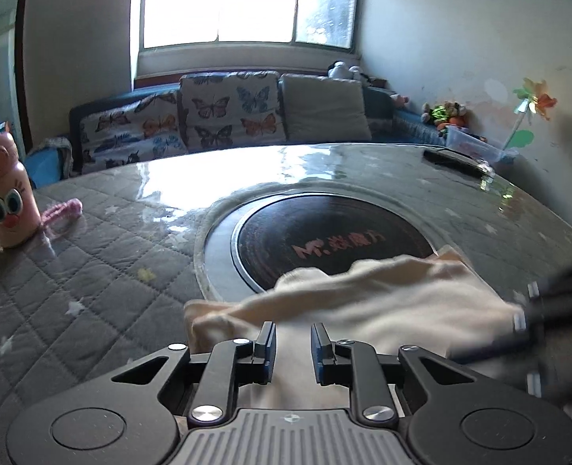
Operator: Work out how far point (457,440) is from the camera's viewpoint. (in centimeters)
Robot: 4.1
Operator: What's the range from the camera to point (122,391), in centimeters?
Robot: 5.9
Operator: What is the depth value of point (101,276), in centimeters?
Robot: 25.2
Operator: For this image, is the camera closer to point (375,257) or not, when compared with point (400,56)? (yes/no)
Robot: Yes
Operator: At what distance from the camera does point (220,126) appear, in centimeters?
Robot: 165.2
